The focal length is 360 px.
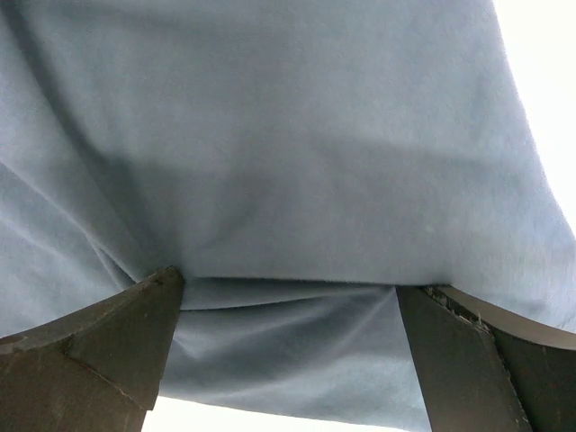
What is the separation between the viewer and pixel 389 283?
0.430ft

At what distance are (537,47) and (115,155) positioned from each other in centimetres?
14.8

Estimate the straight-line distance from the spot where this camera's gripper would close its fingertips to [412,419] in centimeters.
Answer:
8.6

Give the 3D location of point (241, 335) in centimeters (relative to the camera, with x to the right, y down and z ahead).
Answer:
(-2.1, 4.8, 14.5)

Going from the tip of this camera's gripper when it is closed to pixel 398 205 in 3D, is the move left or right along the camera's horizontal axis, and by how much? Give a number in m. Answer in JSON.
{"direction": "right", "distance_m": 0.039}

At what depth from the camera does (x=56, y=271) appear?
5.55 inches

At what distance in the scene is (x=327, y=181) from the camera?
126 mm

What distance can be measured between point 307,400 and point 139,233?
102mm

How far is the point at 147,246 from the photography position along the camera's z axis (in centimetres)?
13.3

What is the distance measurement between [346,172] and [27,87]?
0.112 m

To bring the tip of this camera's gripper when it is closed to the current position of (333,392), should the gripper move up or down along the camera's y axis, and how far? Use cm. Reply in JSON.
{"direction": "down", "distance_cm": 5.3}

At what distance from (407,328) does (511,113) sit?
3.31 inches

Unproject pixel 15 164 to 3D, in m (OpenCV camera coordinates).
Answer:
(-0.097, -0.019, 0.123)

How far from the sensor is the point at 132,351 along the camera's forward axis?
0.102m

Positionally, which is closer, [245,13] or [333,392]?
[245,13]

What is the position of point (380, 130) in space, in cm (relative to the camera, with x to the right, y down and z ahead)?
(3.0, -3.0, 12.1)

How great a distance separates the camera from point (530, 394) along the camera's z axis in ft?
0.216

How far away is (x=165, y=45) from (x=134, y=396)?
4.38 inches

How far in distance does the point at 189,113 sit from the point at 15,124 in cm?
5.9

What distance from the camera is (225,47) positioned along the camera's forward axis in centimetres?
11.7

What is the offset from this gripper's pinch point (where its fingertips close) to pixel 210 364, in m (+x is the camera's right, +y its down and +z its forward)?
(-0.033, 0.039, 0.001)

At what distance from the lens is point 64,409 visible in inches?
2.82

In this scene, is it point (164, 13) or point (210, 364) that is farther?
point (210, 364)

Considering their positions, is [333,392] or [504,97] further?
[333,392]

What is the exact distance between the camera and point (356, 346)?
14.4 cm
